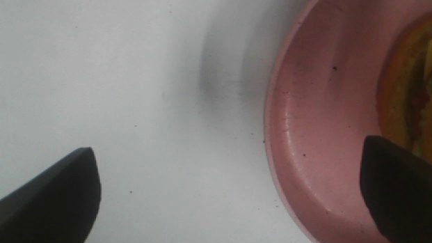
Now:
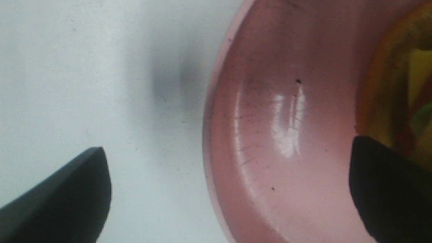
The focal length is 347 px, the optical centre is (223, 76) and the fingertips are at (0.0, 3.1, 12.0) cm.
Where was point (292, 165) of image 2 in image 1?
[321, 136]
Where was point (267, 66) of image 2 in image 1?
[313, 54]
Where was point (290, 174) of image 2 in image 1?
[318, 144]
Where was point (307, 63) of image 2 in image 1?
[343, 54]
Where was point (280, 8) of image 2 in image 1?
[329, 9]
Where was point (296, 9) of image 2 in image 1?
[340, 12]
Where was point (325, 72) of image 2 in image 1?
[358, 64]
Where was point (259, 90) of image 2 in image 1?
[304, 72]
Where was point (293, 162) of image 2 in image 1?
[322, 134]
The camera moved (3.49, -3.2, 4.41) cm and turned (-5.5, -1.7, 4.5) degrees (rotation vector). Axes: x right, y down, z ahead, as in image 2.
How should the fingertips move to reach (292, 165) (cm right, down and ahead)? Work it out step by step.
Match in image 1: (321, 136)
Lens distortion: small
Corrected for the turn = (321, 136) rotated by (5.5, 1.7, -4.5) degrees = (334, 94)
Shift in y = 94 − 165 = -71 px
Pixels from centre = 94 − 76 = 18 px
Depth = (focal length × move down − pixels from centre × move ahead) ÷ shift = (347 × (-3.2) − 18 × 4.41) ÷ (-71) = (-1110.4 − 79.38) ÷ (-71) = -1189.78 ÷ (-71) = 16.8 cm
Right of the camera = (x − centre x) × depth ÷ focal length = (292 − 223) × 16.8 ÷ 347 = 3.3 cm
Down from the camera = (y − centre y) × depth ÷ focal length = (165 − 76) × 16.8 ÷ 347 = 4.3 cm
Offset = (right, down, depth) − fingertips = (3.3, 4.3, 16.8) − (0.0, 3.1, 12.0) = (3.3, 1.2, 4.8) cm
Would the fingertips close on that exact spot? no
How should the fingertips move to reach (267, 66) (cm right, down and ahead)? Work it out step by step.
Match in image 1: (313, 54)
Lens distortion: small
Corrected for the turn = (313, 54) rotated by (5.5, 1.7, -4.5) degrees = (322, 12)
Shift in x = 322 − 267 = 55 px
Pixels from centre = 322 − 223 = 99 px
Depth = (focal length × move right − pixels from centre × move ahead) ÷ shift = (347 × 3.49 − 99 × 4.41) ÷ 55 = (1211.03 − 436.59) ÷ 55 = 774.44 ÷ 55 = 14.1 cm
Right of the camera = (x − centre x) × depth ÷ focal length = (267 − 223) × 14.1 ÷ 347 = 1.8 cm
Down from the camera = (y − centre y) × depth ÷ focal length = (66 − 76) × 14.1 ÷ 347 = -0.4 cm
Offset = (right, down, depth) − fingertips = (1.8, -0.4, 14.1) − (0.0, 3.1, 12.0) = (1.8, -3.5, 2.1) cm
Would the fingertips close on that exact spot? no
